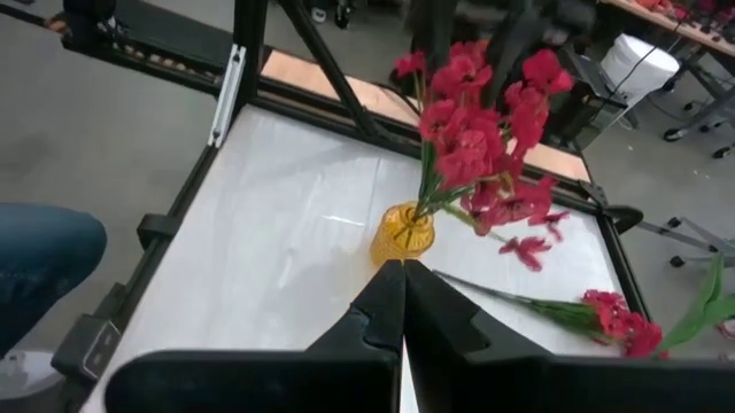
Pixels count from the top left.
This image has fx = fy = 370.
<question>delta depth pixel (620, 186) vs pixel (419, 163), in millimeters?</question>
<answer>1830mm behind.</answer>
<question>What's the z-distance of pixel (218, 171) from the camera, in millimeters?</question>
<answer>Its depth is about 530mm.</answer>
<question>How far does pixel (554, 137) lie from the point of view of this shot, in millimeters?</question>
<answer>Depth: 2287mm.</answer>
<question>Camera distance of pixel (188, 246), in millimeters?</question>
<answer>Depth: 451mm.</answer>
